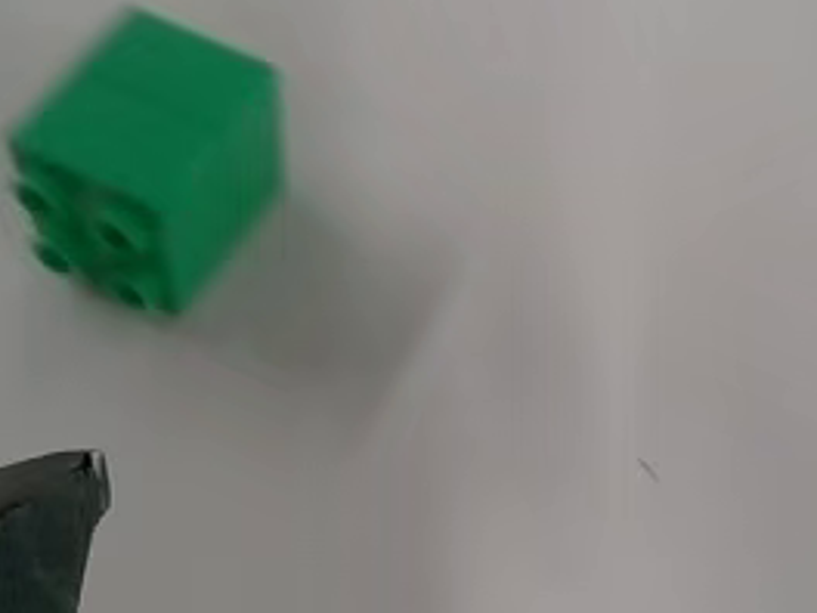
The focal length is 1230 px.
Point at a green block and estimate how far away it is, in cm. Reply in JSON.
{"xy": [146, 156], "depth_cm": 19.4}
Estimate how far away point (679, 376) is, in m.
0.231
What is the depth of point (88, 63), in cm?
20.3
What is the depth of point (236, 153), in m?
0.206
